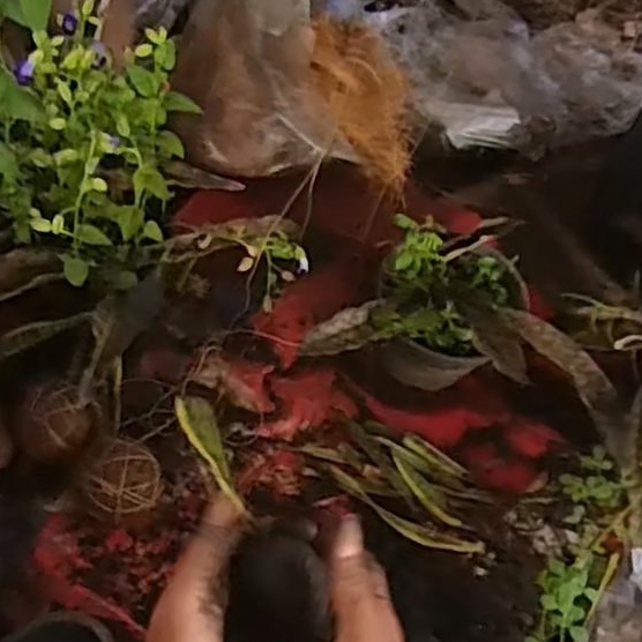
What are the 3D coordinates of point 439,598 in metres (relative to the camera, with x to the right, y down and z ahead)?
(0.098, 0.236, 0.660)

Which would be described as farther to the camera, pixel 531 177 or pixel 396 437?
pixel 531 177

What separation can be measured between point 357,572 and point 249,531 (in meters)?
0.08

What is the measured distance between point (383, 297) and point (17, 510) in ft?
1.21

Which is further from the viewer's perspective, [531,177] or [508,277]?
[531,177]

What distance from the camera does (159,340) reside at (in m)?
0.76

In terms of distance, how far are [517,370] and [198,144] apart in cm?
36.2

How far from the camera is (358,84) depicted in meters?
0.73

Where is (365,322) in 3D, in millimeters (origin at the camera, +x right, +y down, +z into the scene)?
(35, 4, 661)

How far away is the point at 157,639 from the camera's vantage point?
1.175ft

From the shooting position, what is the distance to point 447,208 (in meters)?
0.89

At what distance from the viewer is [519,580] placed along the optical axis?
0.70m

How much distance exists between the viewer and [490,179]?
2.998 feet

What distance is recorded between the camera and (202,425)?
1.490 ft

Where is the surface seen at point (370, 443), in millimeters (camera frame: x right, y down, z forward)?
(42, 113, 711)

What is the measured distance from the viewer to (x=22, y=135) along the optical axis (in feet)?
1.96

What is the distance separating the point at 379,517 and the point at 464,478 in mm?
88

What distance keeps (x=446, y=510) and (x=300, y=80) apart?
400 mm

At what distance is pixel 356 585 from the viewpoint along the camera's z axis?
0.36 m
